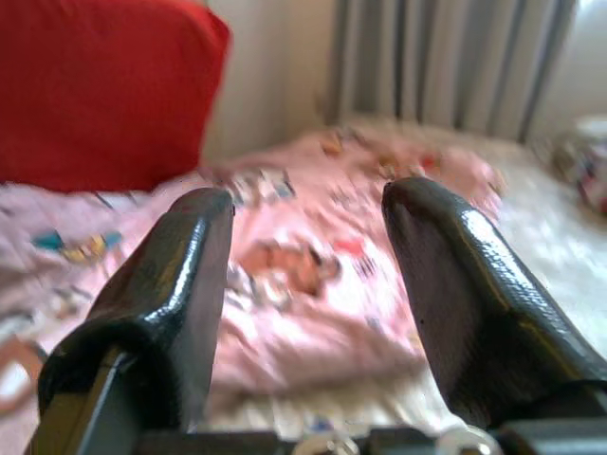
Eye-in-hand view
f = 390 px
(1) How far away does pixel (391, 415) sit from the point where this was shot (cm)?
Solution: 46.7 cm
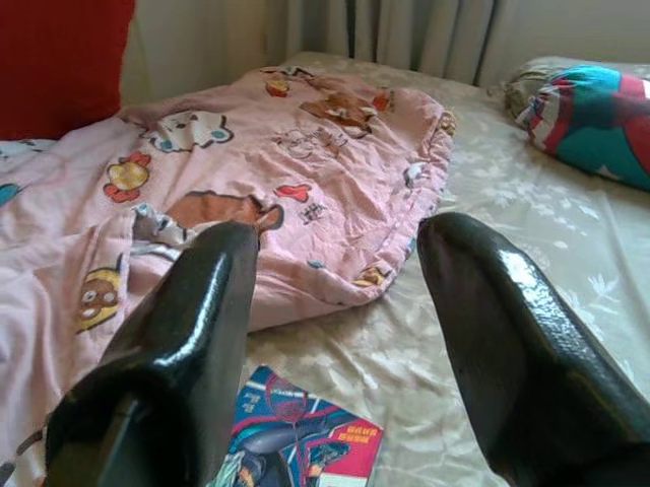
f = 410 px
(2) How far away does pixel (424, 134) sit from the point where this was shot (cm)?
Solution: 94.7 cm
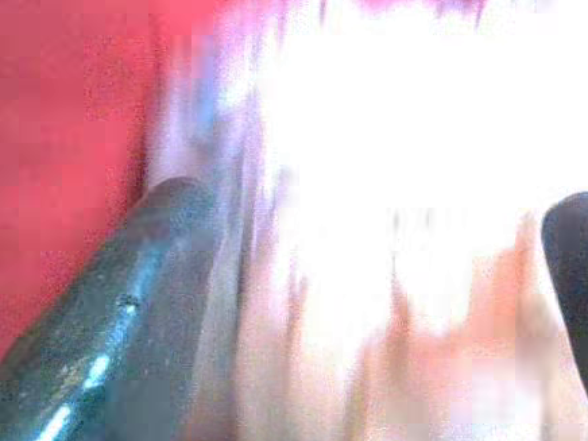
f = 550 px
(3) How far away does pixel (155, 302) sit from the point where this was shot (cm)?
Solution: 6.9 cm
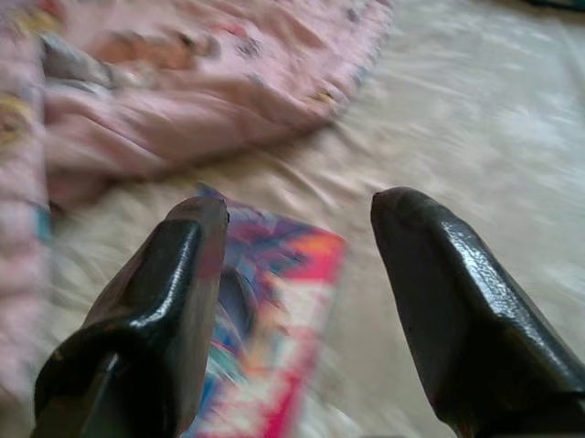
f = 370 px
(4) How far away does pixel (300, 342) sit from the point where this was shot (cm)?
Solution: 28.3 cm
